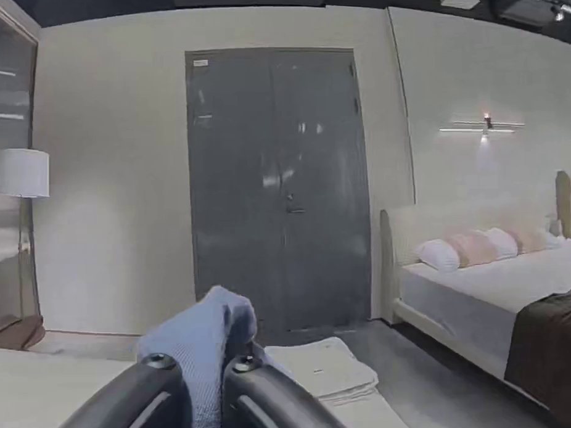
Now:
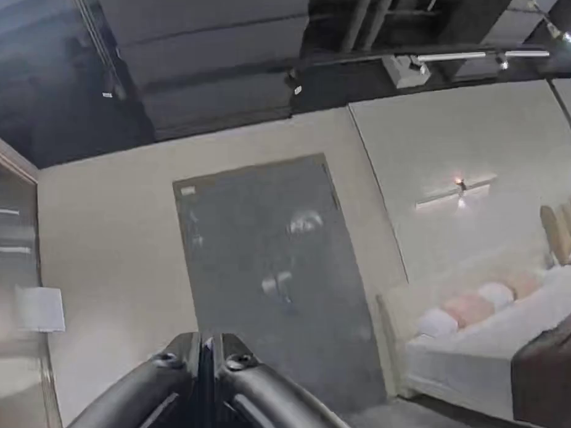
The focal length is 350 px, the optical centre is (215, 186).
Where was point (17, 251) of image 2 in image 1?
[10, 117]
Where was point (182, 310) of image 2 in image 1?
[177, 193]
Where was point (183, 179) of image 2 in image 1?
[197, 51]
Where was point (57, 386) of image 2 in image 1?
[37, 258]
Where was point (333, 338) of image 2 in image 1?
[329, 247]
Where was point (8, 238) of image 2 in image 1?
[0, 102]
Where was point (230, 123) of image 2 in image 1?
[258, 0]
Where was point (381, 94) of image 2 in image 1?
[424, 5]
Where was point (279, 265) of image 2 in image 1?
[286, 161]
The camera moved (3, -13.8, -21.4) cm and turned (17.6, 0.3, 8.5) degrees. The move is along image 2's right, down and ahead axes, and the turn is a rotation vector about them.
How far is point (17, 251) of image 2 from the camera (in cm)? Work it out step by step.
Same point in image 1: (10, 117)
Lens distortion: too large to triangulate
Depth by eye ≈ 266.6 cm
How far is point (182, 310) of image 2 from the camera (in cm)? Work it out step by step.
Same point in image 1: (177, 193)
Lens distortion: small
Without the rotation = (177, 193) rotated by (-17.6, -0.3, -8.5) degrees = (183, 311)
Parallax in x = 183 - 182 = 1 px, too small to triangulate
Depth by eye ≈ 280.9 cm
